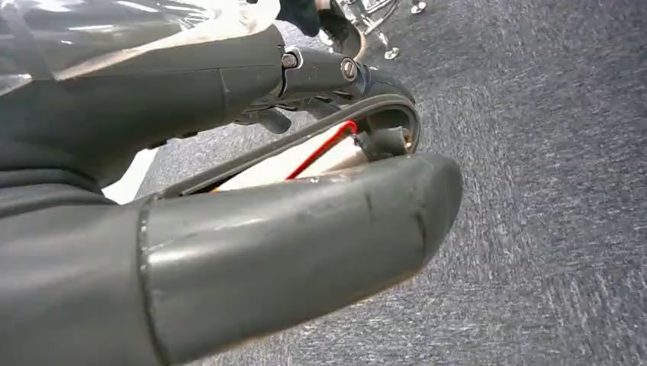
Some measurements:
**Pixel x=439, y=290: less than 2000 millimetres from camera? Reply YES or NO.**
YES.

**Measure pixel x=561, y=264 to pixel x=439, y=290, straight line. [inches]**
Approx. 8.8 inches.

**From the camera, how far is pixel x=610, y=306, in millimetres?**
Approx. 515 millimetres.

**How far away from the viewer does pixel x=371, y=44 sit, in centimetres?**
Approx. 126.4 centimetres.

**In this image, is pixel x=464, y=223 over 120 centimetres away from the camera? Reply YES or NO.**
NO.

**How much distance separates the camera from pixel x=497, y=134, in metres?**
Approx. 0.783 metres.

